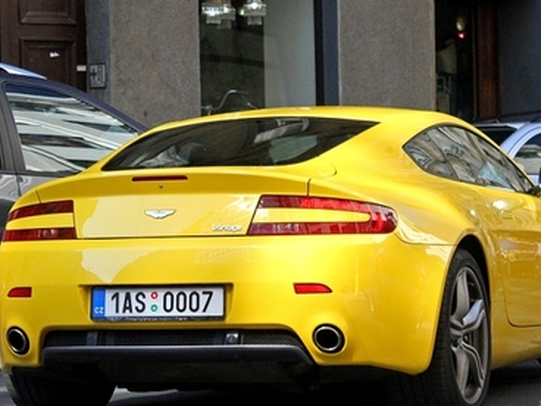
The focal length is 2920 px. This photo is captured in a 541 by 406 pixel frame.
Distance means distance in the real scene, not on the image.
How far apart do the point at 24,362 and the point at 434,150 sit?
85.6 inches

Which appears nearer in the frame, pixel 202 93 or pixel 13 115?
pixel 13 115

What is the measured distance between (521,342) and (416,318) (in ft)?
6.35

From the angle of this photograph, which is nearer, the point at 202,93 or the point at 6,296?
the point at 6,296

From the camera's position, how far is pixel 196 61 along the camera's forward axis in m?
27.8

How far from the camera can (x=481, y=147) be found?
14048 mm

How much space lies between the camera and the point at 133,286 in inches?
454

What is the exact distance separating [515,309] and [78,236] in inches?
92.4

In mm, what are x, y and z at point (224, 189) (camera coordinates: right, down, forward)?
(-182, -55, 11488)

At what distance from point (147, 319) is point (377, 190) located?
1.04 m

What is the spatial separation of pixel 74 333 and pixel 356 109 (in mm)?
2132

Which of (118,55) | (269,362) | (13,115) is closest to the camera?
(269,362)

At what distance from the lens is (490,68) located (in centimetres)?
3315

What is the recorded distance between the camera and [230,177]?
1150 cm

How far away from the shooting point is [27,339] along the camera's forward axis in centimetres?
1197

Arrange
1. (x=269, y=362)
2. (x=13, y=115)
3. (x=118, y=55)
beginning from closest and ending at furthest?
(x=269, y=362) < (x=13, y=115) < (x=118, y=55)

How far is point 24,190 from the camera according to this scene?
16510mm

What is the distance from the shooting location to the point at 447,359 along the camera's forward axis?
38.4 feet

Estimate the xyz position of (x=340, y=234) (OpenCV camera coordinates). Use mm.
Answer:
(270, 122, 11266)

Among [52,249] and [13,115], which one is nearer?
[52,249]

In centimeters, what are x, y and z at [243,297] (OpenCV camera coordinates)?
(-11, 37, 1128)

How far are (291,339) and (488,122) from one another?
32.1 feet

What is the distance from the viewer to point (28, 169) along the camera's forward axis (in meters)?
16.7
